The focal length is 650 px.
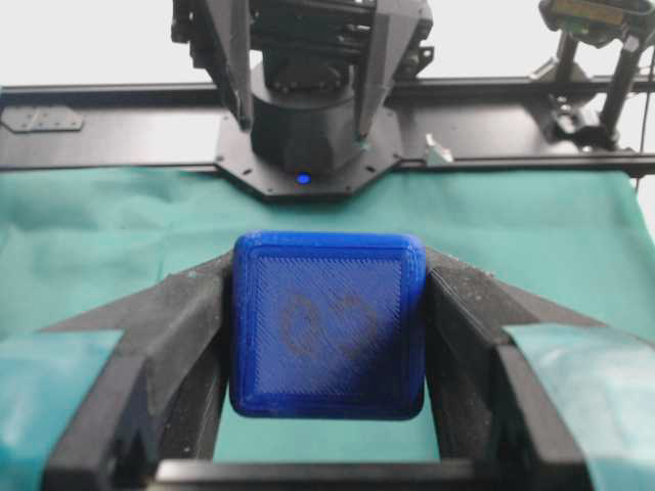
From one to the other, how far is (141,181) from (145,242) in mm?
86

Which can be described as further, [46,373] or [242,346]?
[242,346]

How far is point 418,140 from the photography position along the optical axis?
2.503ft

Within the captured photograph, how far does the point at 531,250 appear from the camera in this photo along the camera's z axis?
0.624 meters

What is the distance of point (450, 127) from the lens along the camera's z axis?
78.3cm

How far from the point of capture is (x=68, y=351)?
0.093 metres

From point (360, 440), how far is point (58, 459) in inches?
16.37

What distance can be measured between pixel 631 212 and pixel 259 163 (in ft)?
1.264

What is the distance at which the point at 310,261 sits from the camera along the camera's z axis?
0.144 meters

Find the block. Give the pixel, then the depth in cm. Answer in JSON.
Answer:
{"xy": [328, 324], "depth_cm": 14.4}

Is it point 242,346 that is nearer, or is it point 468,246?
point 242,346

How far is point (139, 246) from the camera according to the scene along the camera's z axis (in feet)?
2.073

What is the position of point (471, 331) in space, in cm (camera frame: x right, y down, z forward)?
(2.8, 1.6, 11.6)

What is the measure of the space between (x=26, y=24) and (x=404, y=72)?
611 mm

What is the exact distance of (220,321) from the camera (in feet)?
0.478

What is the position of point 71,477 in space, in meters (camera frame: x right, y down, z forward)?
(-0.031, 0.030, 0.083)

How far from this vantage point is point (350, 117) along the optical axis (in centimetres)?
65.7

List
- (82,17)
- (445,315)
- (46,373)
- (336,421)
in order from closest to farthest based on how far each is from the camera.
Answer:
(46,373) → (445,315) → (336,421) → (82,17)
